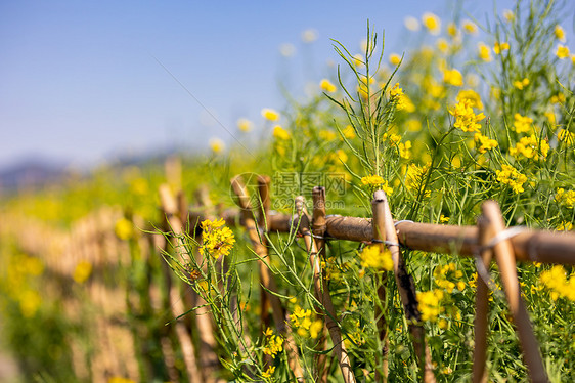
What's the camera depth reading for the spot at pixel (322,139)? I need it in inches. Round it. Approximately 56 inches.
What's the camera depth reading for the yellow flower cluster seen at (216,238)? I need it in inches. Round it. Approximately 36 inches.
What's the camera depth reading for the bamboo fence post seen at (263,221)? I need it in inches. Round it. Approximately 44 inches.
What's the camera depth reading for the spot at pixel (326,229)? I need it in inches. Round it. Approximately 38 inches.
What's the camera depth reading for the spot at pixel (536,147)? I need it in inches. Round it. Approximately 38 inches.
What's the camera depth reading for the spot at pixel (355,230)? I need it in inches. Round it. Approximately 36 inches.
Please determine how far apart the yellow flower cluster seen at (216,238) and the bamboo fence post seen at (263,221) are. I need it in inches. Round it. Approximately 9 inches.
